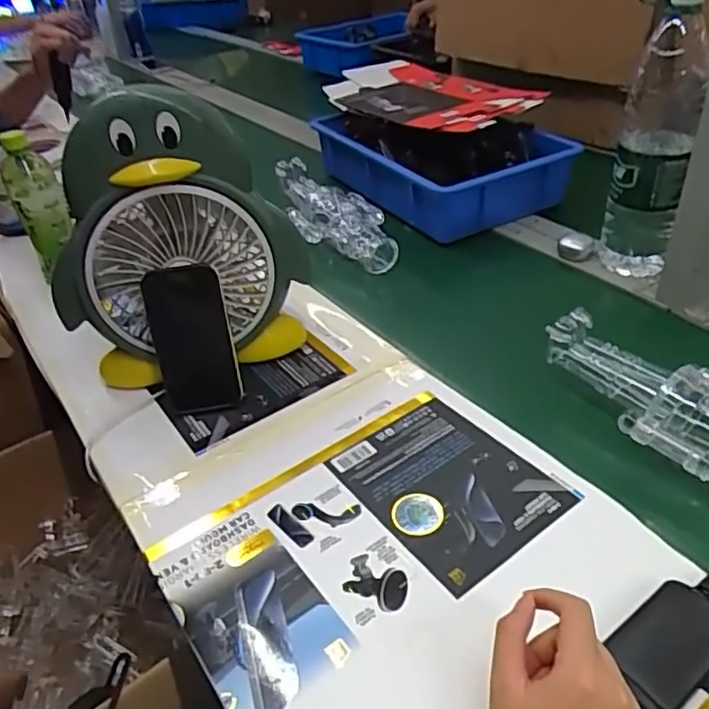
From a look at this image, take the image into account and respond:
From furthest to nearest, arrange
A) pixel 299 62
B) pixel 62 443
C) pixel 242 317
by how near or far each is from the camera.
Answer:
pixel 299 62 → pixel 62 443 → pixel 242 317

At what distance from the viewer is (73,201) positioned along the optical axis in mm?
596

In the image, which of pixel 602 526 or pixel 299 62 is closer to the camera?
pixel 602 526

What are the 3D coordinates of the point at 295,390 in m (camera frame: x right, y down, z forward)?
(-0.064, 0.039, 0.680)

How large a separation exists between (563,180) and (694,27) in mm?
289

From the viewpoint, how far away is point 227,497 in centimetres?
56.6

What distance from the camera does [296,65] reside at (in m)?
2.04

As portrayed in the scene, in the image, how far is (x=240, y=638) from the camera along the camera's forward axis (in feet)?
1.48

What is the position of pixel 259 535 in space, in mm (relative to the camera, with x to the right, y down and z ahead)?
(-81, 153, 527)

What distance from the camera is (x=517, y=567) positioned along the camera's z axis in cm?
47.5

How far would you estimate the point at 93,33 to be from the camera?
7.497 ft

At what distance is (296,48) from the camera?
6.573ft

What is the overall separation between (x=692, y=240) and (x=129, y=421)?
67.0 centimetres

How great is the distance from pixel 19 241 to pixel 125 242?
592 mm

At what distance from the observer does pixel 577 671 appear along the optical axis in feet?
1.08

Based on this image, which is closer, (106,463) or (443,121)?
(106,463)

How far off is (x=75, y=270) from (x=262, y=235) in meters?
0.19

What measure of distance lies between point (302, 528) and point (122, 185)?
357 mm

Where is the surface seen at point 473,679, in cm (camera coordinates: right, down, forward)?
(8.0, 22.0, 41.7)

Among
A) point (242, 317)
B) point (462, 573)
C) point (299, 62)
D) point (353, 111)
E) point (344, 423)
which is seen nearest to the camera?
point (462, 573)

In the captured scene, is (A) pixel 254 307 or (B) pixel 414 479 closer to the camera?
(B) pixel 414 479

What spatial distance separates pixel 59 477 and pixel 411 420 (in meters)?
0.54

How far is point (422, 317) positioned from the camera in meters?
0.88
